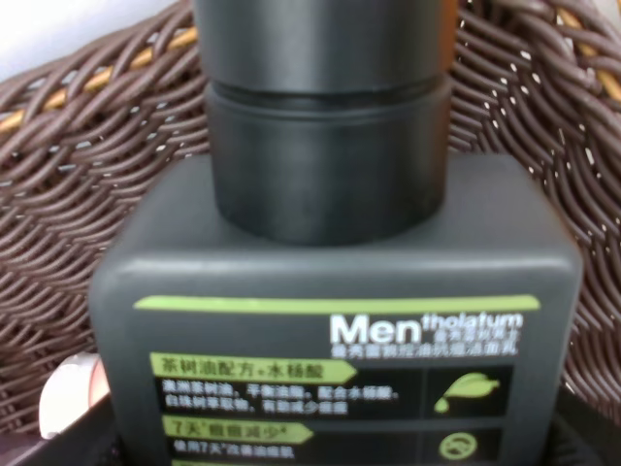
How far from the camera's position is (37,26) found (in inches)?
9.92

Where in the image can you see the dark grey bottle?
[340, 321]
